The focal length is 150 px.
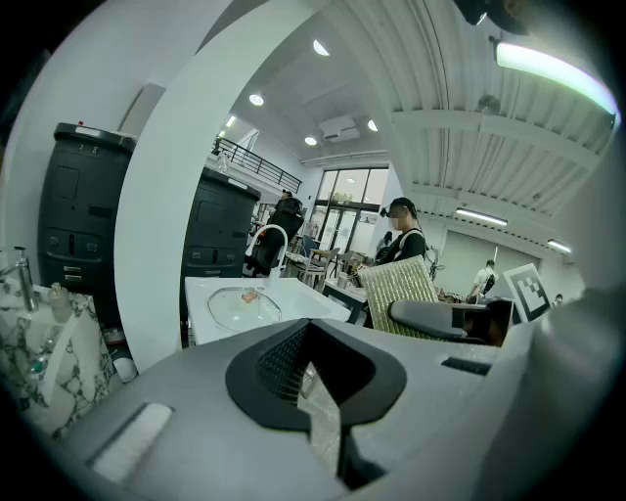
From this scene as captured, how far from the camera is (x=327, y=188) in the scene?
6681mm

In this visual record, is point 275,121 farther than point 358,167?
No

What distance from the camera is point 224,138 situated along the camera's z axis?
431.6 centimetres

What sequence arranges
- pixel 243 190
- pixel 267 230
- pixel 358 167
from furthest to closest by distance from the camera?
pixel 358 167 → pixel 267 230 → pixel 243 190

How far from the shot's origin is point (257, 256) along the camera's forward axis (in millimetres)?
1374

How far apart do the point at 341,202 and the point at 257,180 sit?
3.689 m

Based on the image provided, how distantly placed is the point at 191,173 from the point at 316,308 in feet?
2.798

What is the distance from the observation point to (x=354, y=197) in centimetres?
588.3

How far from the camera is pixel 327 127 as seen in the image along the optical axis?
4446 mm

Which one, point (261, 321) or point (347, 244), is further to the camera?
point (347, 244)

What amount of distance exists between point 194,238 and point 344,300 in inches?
50.18

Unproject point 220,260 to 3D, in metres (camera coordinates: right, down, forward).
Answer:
(-0.587, 0.087, 0.873)

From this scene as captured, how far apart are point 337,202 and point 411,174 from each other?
3943 mm

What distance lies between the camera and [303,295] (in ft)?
3.005

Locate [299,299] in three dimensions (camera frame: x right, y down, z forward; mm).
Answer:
(-70, 331, 898)

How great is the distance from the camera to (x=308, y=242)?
262.5 centimetres

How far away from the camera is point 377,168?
5.363 m

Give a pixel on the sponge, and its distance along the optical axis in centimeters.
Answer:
(399, 289), 15.8 centimeters
